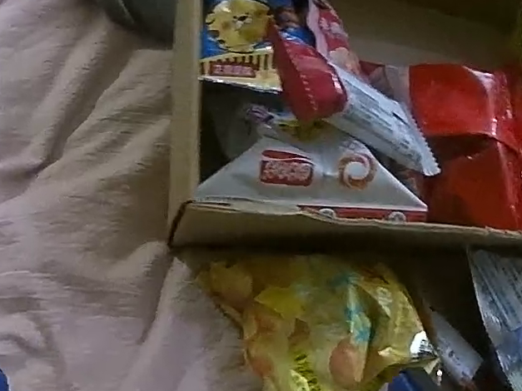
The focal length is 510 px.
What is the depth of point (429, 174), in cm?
22.9
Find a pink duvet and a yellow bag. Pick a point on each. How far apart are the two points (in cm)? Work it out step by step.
Pink duvet: at (27, 164), depth ~ 26.0 cm
Yellow bag: at (318, 334), depth ~ 18.9 cm
Difference in the image plane ~ 15.5 cm
Depth difference = 26.0 - 18.9 = 7.1 cm
Total distance = sqrt(difference in the image plane**2 + depth difference**2) = sqrt(15.5**2 + 7.1**2) = 17.0 cm
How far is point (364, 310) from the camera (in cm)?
19.1
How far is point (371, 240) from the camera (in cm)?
20.1
